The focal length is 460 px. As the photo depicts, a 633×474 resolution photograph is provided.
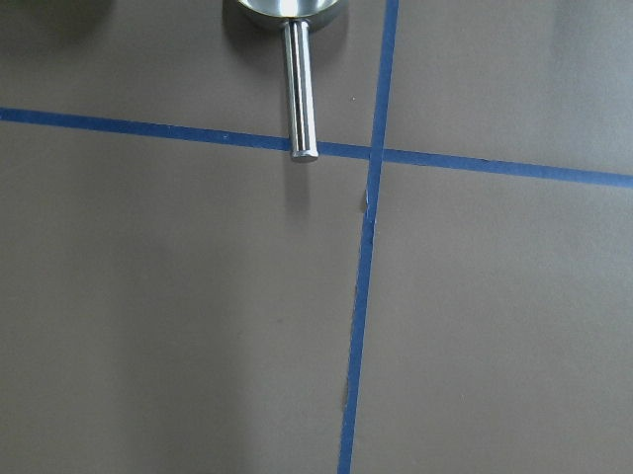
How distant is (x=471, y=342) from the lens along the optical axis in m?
0.364

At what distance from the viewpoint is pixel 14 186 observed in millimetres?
342

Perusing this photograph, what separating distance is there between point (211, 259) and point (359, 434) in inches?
7.10

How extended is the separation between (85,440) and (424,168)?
13.23 inches

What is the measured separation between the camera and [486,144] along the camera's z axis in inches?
14.22

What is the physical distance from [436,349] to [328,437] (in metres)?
0.110

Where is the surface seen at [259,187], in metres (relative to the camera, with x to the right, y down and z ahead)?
(-0.045, -0.037, 0.352)

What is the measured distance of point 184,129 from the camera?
348mm

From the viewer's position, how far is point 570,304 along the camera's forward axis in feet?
1.207

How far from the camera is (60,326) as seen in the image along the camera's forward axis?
346 mm

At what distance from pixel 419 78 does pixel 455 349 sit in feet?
0.707

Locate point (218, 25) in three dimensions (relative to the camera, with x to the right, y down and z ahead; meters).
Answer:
(-0.076, -0.160, 0.348)

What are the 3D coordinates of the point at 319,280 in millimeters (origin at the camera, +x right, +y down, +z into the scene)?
(2, 35, 356)

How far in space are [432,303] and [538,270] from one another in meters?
0.090

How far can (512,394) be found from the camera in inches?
14.44

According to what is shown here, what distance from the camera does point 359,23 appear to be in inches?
13.91

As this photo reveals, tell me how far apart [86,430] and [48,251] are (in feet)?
0.458

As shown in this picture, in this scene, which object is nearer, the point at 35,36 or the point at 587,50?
the point at 35,36

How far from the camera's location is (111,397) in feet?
1.147
